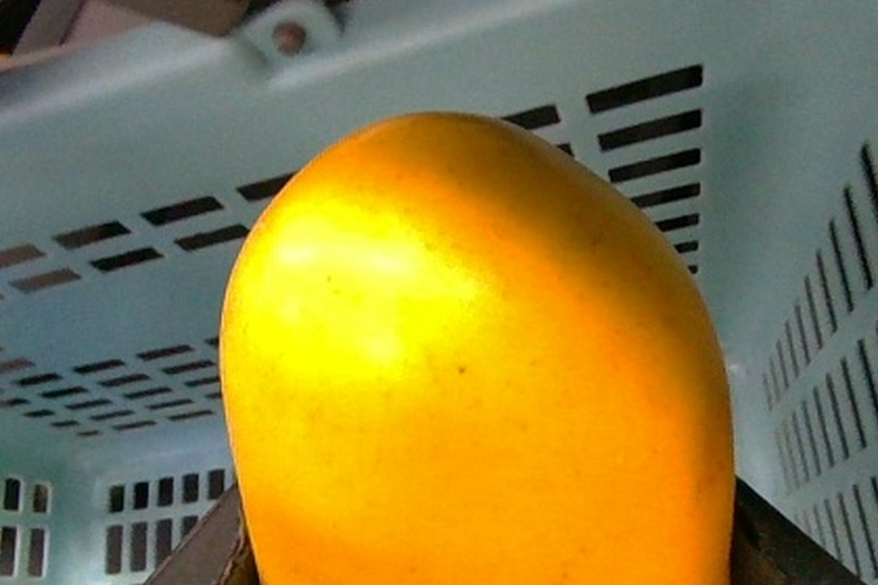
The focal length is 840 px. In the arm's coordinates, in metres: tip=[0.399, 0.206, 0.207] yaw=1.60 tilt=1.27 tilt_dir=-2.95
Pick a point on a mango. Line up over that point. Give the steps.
Mango: at (477, 498)
Where the gripper would land: (490, 503)
Gap right in the picture ≈ 0.010 m
Gap up in the picture ≈ -0.014 m
Picture right, in the arm's axes = (cos(yaw), sin(yaw)) = (cos(1.60), sin(1.60)) = (-0.029, 1.000)
Picture up, in the arm's axes = (-sin(yaw), cos(yaw)) = (-1.000, -0.029)
Move = gap right * picture right + gap up * picture up = 0.010 * (-0.029, 1.000) + (-0.014) * (-1.000, -0.029) = (0.014, 0.010) m
Goal = tip + move = (0.399, 0.206) + (0.014, 0.010) = (0.413, 0.216) m
Distance to move = sqrt(0.014^2 + 0.010^2) = 0.017 m
Lined up already (within 0.02 m)? 0.017 < 0.02, so yes
